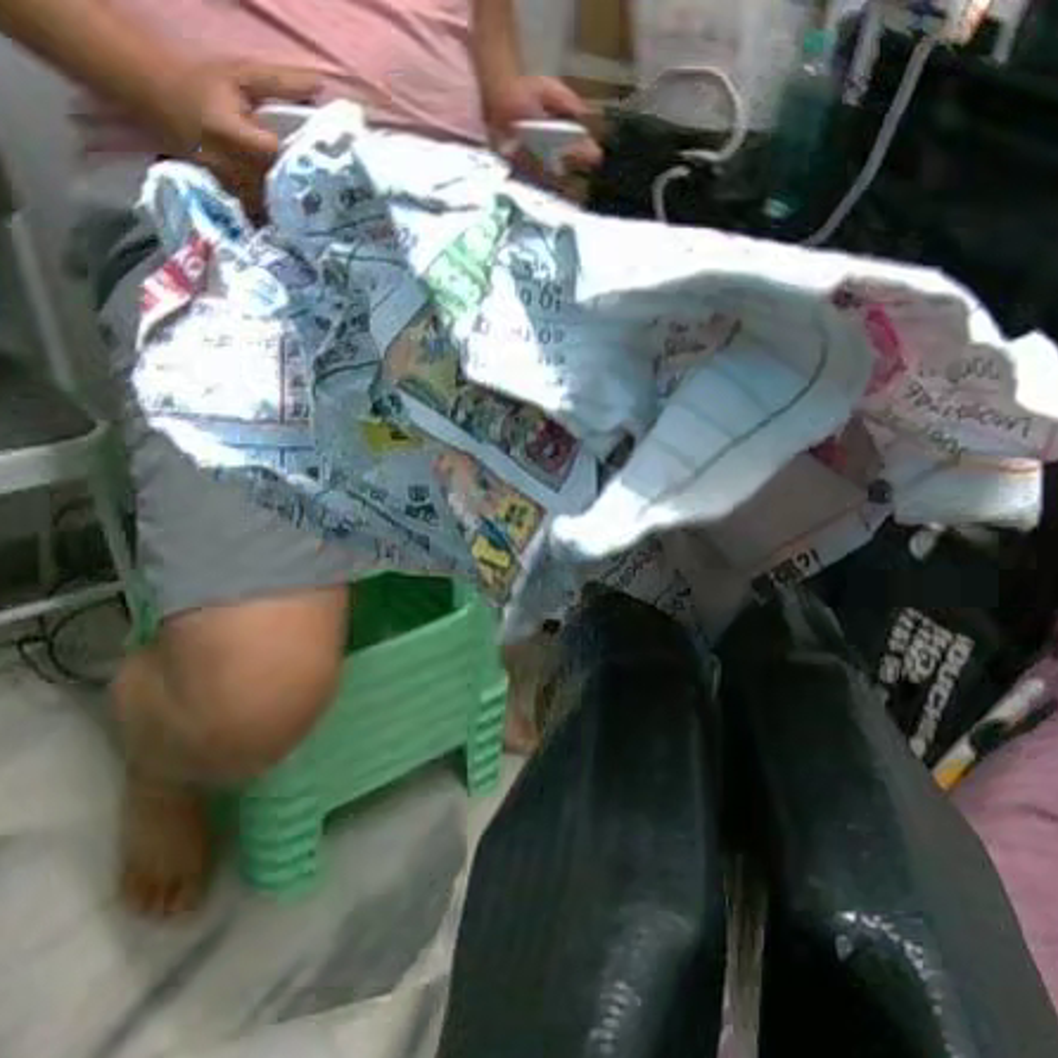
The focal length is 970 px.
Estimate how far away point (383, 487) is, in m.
0.11
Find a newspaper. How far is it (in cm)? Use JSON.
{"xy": [485, 380], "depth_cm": 8.5}
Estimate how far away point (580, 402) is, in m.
0.08
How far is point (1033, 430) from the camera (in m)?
0.07
